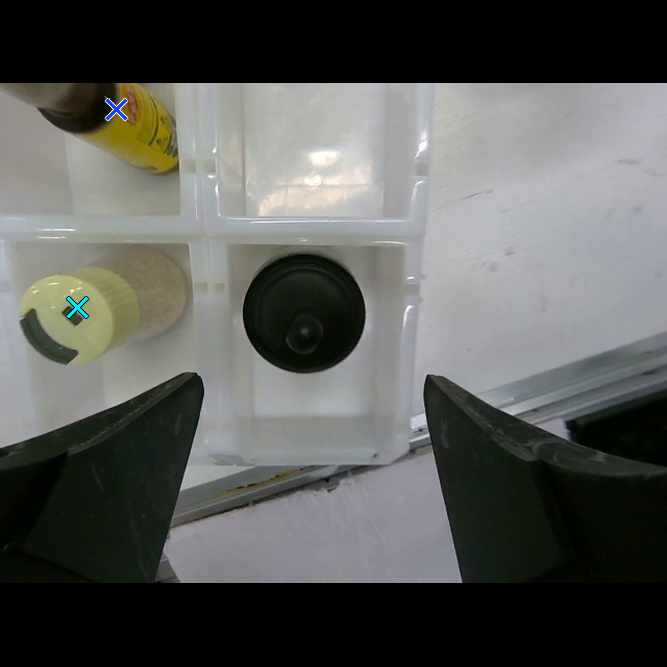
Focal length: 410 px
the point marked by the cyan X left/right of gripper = left
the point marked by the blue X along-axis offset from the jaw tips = 11.2 cm
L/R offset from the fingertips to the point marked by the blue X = left by 9.0 cm
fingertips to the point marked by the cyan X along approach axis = 5.7 cm
